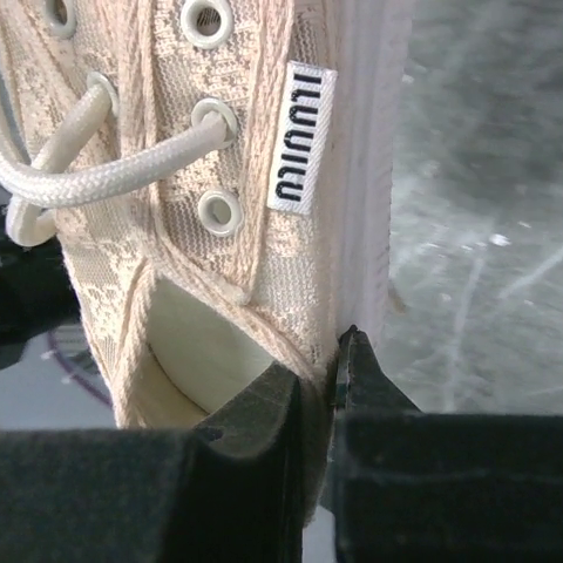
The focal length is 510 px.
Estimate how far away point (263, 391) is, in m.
0.097
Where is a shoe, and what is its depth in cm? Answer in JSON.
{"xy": [202, 110], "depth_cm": 9.1}
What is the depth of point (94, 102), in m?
0.099
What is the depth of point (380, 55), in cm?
10.4
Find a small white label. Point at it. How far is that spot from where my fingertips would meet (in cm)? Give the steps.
Where the fingertips would meet: pixel (335, 343), depth ~ 14.9 cm
Small white label: pixel (310, 87), depth ~ 8.7 cm
Ahead = object depth - fingertip depth = 8.7 - 14.9 = -6.2 cm
Right of the fingertips ~ -0.2 cm
Down from the fingertips ~ -5.2 cm
Straight-line distance = sqrt(ahead**2 + right**2 + down**2) = sqrt((-6.2)**2 + (-0.2)**2 + (-5.2)**2) = 8.1 cm
